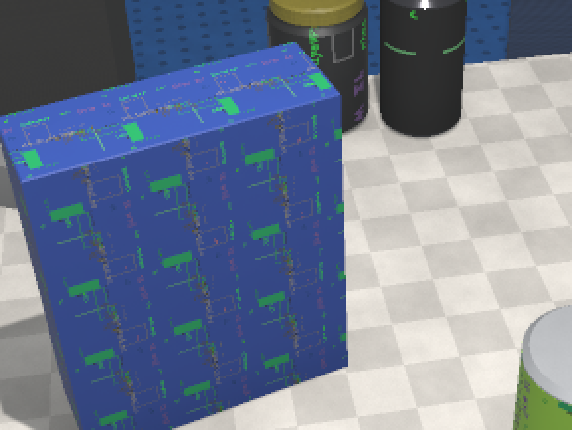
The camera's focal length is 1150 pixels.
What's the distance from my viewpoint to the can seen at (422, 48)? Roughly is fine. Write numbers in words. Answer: Eighty-six centimetres.
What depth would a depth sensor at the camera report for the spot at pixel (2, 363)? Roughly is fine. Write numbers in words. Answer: Seventy-five centimetres.
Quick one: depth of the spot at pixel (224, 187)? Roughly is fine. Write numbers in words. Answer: Sixty centimetres.
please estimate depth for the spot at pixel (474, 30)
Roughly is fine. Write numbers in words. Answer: Two hundred forty centimetres.
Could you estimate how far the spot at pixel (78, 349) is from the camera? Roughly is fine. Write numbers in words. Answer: Sixty-three centimetres.
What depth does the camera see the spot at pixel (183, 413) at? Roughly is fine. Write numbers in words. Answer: Sixty-nine centimetres.
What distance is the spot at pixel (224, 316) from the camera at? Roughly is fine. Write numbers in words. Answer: Sixty-six centimetres.
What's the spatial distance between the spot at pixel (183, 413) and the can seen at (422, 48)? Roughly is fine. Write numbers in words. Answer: Thirty-four centimetres.
